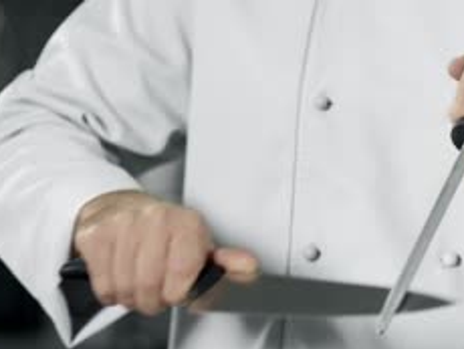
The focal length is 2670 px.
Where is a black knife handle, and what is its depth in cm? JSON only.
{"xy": [91, 301], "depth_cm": 223.7}
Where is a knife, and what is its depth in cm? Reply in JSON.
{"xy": [253, 295], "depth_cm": 215.8}
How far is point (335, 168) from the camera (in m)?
2.243
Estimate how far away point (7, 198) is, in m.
2.233
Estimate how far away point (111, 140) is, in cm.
233.7
